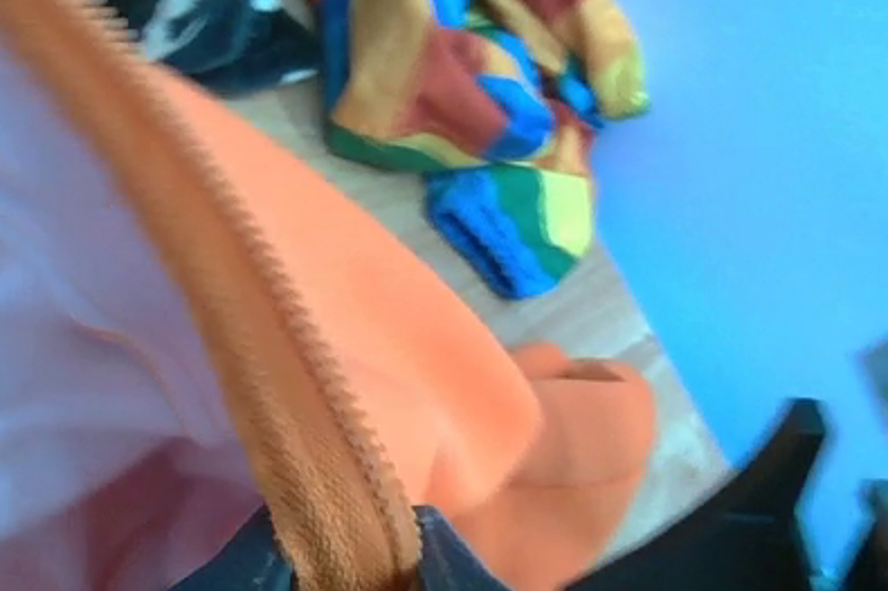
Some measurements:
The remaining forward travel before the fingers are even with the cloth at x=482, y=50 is 0.385 m.
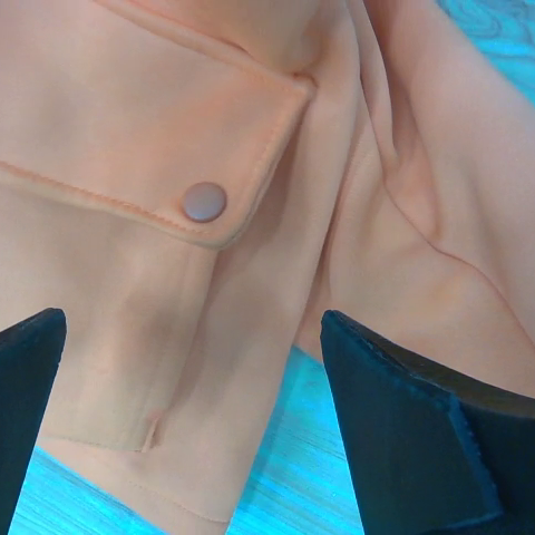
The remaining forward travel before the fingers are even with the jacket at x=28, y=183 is 0.059 m.
